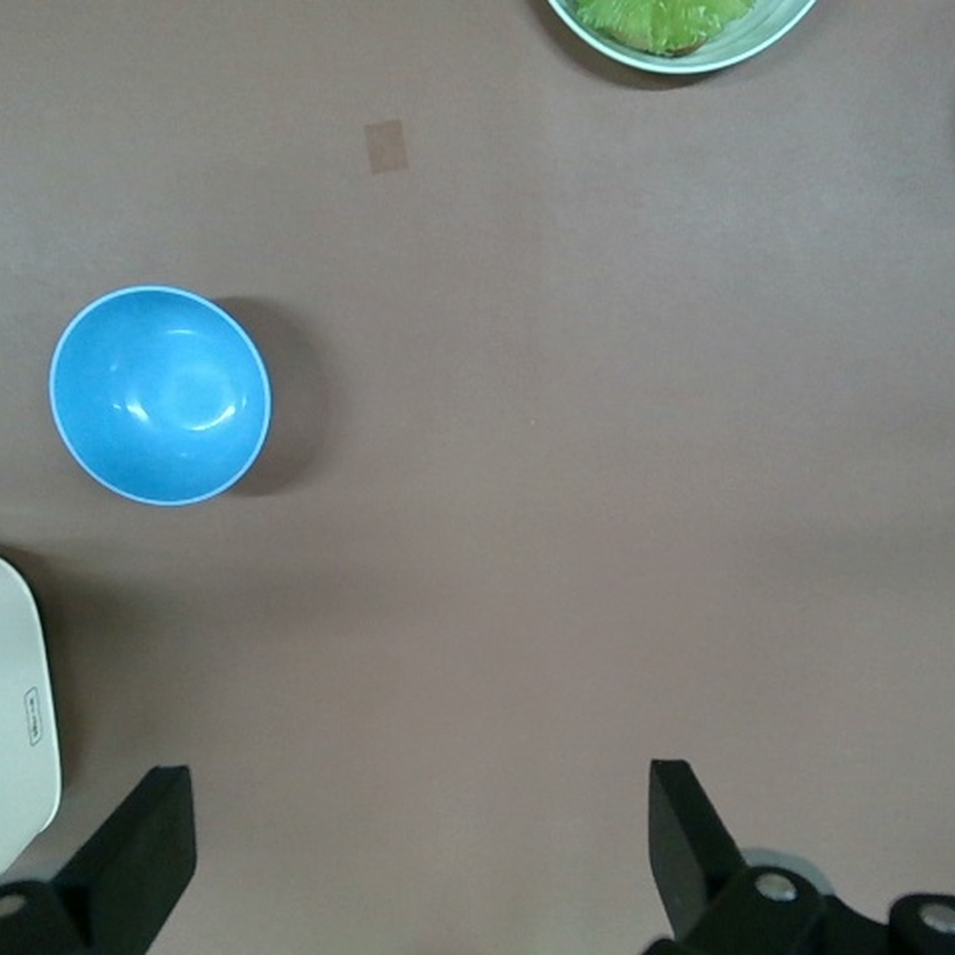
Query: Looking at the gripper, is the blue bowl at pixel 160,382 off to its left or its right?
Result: Left, judging by the image.
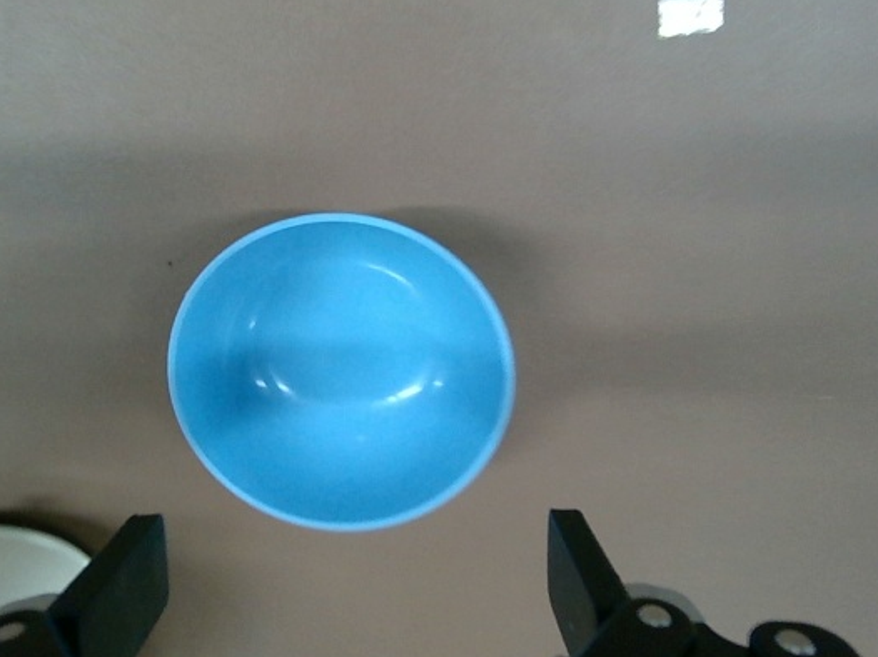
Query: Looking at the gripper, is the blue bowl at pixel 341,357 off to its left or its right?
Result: Left, judging by the image.
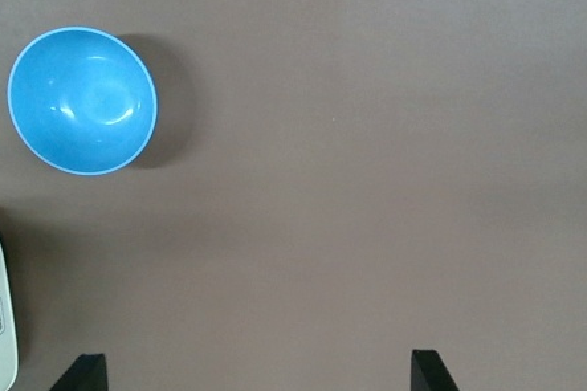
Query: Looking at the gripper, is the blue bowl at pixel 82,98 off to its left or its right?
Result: Left, judging by the image.
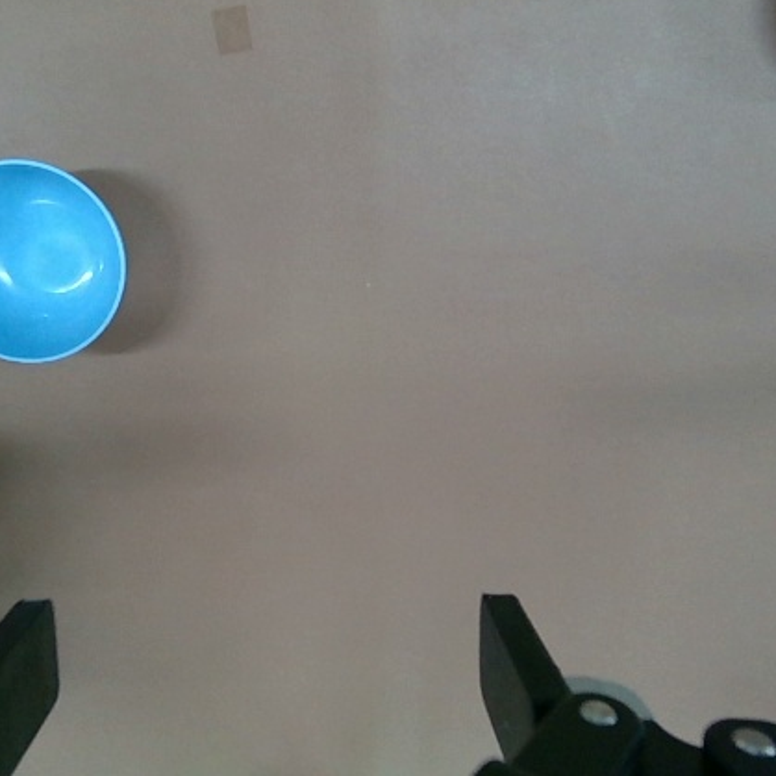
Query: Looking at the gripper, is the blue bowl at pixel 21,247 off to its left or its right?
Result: Left, judging by the image.
